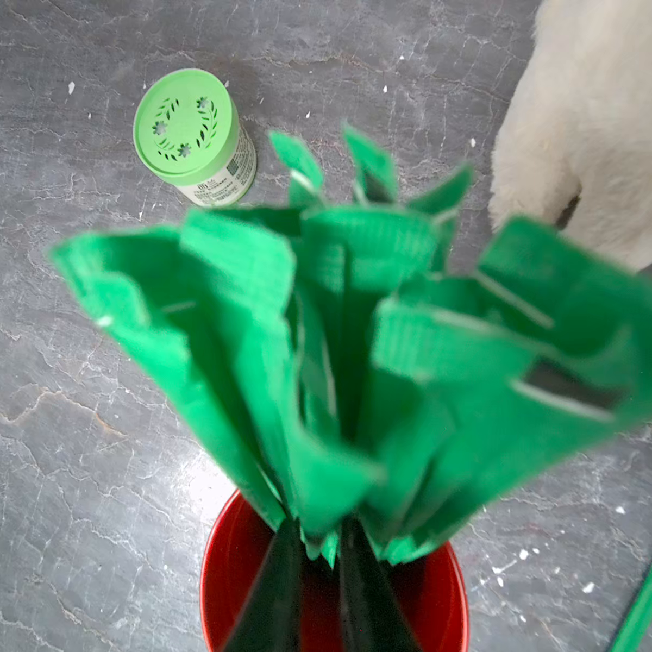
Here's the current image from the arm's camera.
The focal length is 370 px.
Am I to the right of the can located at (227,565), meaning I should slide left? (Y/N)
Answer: Y
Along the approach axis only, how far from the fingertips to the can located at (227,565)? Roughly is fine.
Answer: ~25 millimeters
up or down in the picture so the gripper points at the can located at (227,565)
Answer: Down
